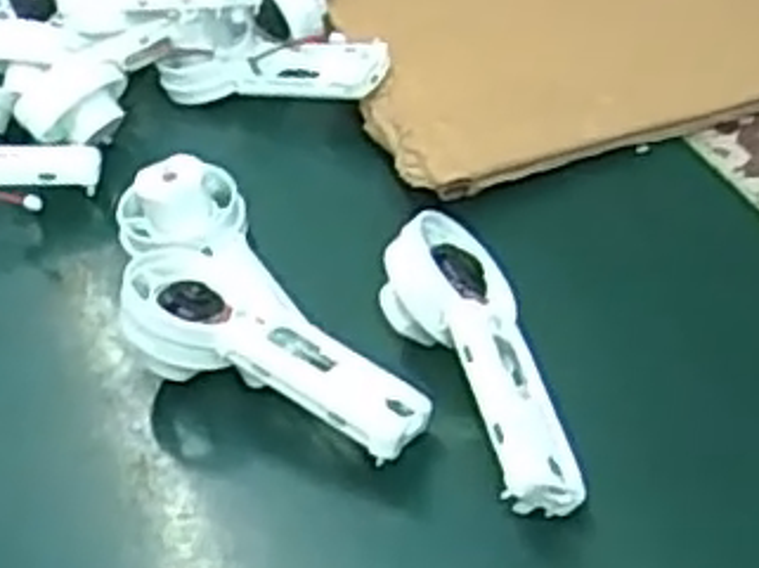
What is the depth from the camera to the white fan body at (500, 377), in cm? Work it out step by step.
Opposite edges: (401, 227), (581, 505)
True span parallel to the image plane ≈ 8.9 cm
Apparent span = √((581 − 401)² + (505 − 227)²) = 331 px
Focal length ≈ 1320 px
Distance = focal length × true span ÷ apparent span = 1320 × 8.9 ÷ 331 = 35.5 cm
